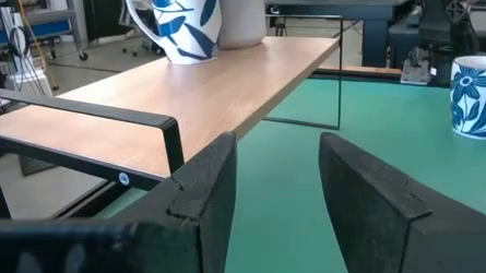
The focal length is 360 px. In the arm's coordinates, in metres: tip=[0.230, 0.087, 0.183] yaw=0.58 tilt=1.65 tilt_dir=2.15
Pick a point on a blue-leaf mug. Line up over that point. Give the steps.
Blue-leaf mug: pixel (180, 16)
Going straight down, the gripper lands: below the image
Offset right in the image ≈ -0.085 m
Offset up in the image ≈ 0.303 m
Image right, in the arm's axes = (cos(yaw), sin(yaw)) = (cos(0.58), sin(0.58)) = (0.836, 0.548)
Image up, in the arm's axes = (-sin(yaw), cos(yaw)) = (-0.548, 0.836)
Move = offset right * image right + offset up * image up = -0.085 * (0.836, 0.548) + 0.303 * (-0.548, 0.836) = (-0.237, 0.207) m
Target = tip + move = (0.230, 0.087) + (-0.237, 0.207) = (-0.007, 0.294) m
Distance to move = sqrt((-0.237)^2 + 0.207^2) = 0.315 m
Lined up before moving (within 0.02 m)? 0.315 >= 0.02, so no
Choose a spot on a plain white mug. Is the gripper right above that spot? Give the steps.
Plain white mug: pixel (244, 11)
Going straight down, the gripper lands: below the image
Offset right in the image ≈ -0.014 m
Offset up in the image ≈ 0.385 m
Image right, in the arm's axes = (cos(yaw), sin(yaw)) = (cos(0.58), sin(0.58)) = (0.836, 0.548)
Image up, in the arm's axes = (-sin(yaw), cos(yaw)) = (-0.548, 0.836)
Move = offset right * image right + offset up * image up = -0.014 * (0.836, 0.548) + 0.385 * (-0.548, 0.836) = (-0.223, 0.314) m
Target = tip + move = (0.230, 0.087) + (-0.223, 0.314) = (0.007, 0.401) m
Distance to move = sqrt((-0.223)^2 + 0.314^2) = 0.385 m
Lined up (within 0.02 m)? 0.385 >= 0.02, so no
